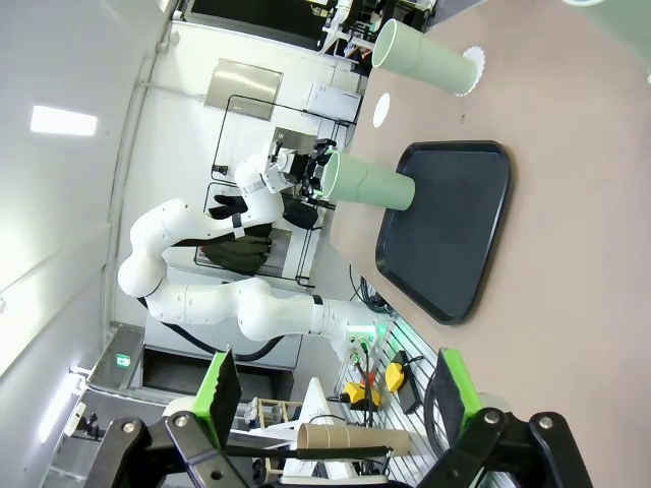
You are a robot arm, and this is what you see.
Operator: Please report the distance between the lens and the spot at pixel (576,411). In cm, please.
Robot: From where the picture was taken, the spot at pixel (576,411) is about 26.7 centimeters away.
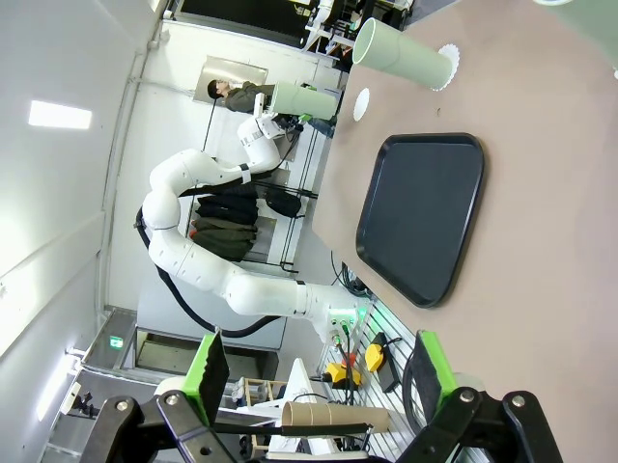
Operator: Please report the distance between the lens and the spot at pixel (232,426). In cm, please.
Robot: From where the picture was taken, the spot at pixel (232,426) is about 61.5 centimeters away.
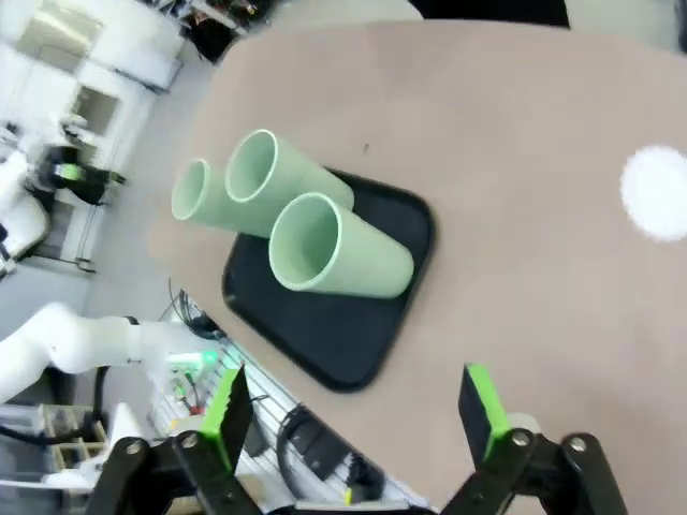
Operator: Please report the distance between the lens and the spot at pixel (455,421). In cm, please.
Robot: From where the picture was taken, the spot at pixel (455,421) is about 38.8 centimeters away.
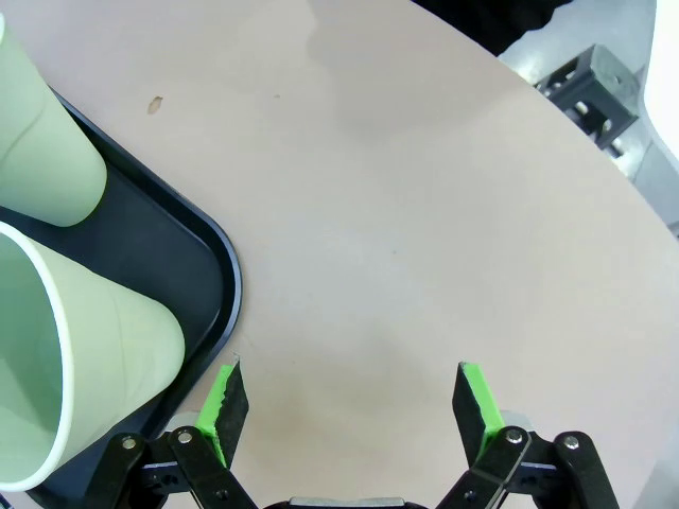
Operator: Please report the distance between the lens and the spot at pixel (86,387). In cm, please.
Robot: From where the picture was taken, the spot at pixel (86,387) is about 9.1 centimeters away.
